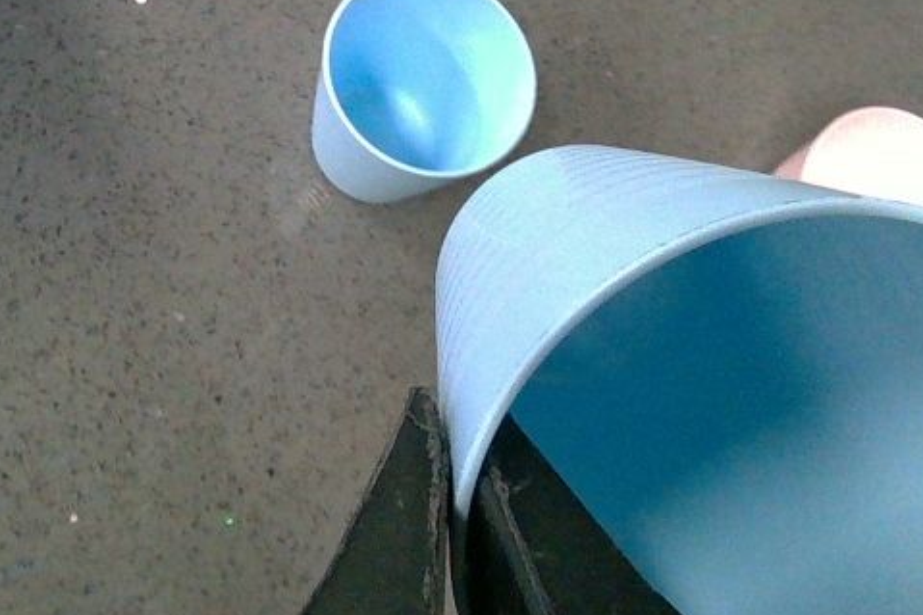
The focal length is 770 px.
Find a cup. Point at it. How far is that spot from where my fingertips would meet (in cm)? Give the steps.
Where the fingertips would meet: pixel (446, 407), depth ~ 10.0 cm
Cup: pixel (426, 89), depth ~ 31.9 cm
Ahead = object depth - fingertip depth = 31.9 - 10.0 = 21.9 cm
Right of the fingertips ~ 0.9 cm
Down from the fingertips ~ -8.3 cm
Total distance = sqrt(ahead**2 + right**2 + down**2) = sqrt(21.9**2 + 0.9**2 + (-8.3)**2) = 23.4 cm
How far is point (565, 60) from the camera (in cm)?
37.1
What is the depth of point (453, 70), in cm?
29.9
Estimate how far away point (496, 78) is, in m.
0.280
